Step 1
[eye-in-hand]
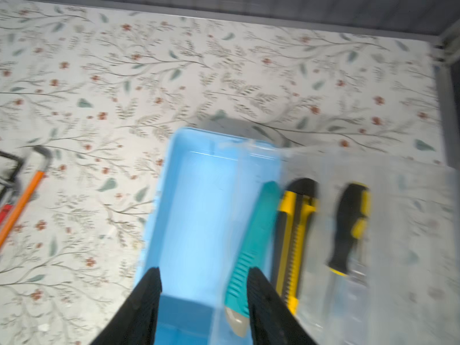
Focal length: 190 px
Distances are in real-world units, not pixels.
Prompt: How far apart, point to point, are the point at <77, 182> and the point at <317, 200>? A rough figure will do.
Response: 366 mm.

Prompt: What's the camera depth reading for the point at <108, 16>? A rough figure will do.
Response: 380 mm.

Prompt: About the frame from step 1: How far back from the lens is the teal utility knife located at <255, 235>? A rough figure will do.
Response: 227 mm.

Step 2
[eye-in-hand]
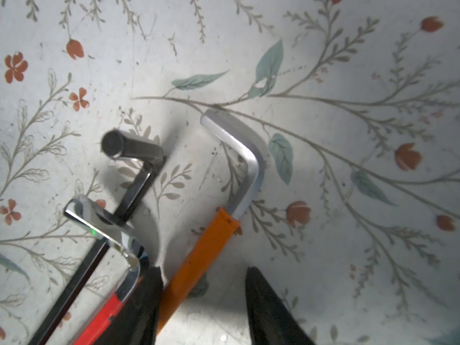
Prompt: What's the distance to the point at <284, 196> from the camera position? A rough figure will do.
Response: 99 mm.

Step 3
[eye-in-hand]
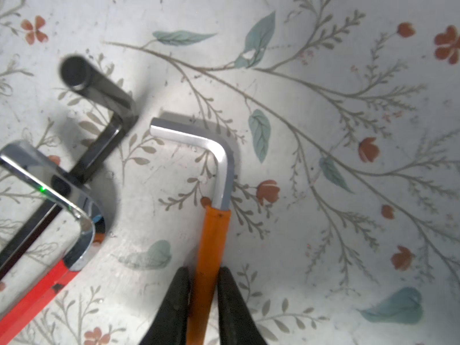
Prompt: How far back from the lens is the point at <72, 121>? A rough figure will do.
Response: 81 mm.

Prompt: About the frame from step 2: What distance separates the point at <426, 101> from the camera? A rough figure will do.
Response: 98 mm.

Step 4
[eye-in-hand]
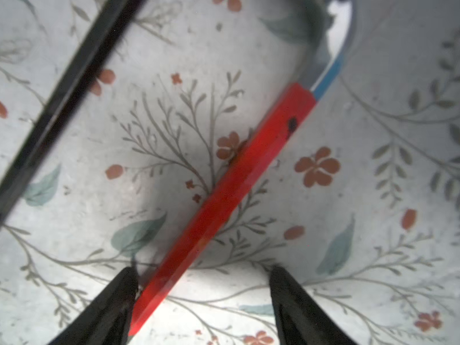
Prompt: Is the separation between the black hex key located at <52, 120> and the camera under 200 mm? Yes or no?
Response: Yes.

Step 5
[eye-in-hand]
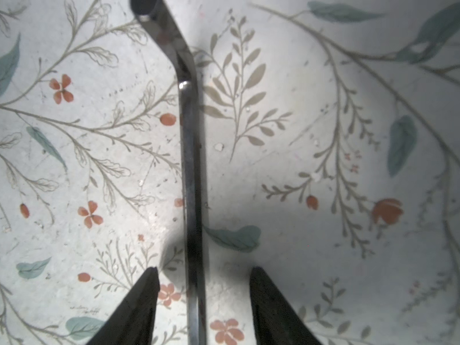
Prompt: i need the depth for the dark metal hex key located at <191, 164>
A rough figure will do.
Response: 89 mm.

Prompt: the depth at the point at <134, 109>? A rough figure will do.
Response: 88 mm.

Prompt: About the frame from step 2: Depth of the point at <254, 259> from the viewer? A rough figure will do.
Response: 100 mm.

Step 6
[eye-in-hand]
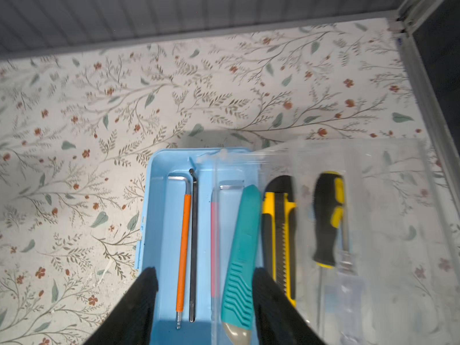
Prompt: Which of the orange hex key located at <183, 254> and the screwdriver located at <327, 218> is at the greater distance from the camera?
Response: The orange hex key.

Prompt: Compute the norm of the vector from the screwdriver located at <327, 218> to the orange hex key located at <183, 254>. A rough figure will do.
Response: 206 mm.

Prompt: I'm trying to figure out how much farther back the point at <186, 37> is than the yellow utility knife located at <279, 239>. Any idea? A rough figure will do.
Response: 193 mm.

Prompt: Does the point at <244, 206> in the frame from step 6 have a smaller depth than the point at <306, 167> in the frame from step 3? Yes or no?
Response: No.

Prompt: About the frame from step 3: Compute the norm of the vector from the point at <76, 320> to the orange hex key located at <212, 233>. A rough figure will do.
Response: 82 mm.

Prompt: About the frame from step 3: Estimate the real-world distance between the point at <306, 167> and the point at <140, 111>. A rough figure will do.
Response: 84 mm.

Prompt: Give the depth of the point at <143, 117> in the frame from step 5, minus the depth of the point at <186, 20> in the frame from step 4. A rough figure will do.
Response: 25 mm.

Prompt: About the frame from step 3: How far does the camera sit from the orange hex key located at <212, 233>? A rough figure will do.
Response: 86 mm.

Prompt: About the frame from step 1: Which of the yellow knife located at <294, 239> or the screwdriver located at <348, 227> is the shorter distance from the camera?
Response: The screwdriver.

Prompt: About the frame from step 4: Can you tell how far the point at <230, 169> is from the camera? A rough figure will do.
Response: 80 mm.

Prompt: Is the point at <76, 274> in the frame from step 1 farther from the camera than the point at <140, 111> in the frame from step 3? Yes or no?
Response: Yes.

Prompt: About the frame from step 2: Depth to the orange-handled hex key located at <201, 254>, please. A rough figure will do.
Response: 89 mm.

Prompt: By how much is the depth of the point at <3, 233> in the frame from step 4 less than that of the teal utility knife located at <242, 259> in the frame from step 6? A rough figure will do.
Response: 140 mm.

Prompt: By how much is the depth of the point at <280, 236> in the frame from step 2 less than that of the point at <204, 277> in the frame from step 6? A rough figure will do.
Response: 193 mm.

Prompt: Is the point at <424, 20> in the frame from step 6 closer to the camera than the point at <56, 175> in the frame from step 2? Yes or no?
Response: No.

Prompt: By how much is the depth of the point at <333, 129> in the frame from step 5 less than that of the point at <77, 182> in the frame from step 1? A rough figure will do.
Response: 212 mm.

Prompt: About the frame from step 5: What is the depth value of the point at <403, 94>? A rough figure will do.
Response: 87 mm.

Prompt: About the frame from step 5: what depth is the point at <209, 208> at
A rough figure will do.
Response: 94 mm.

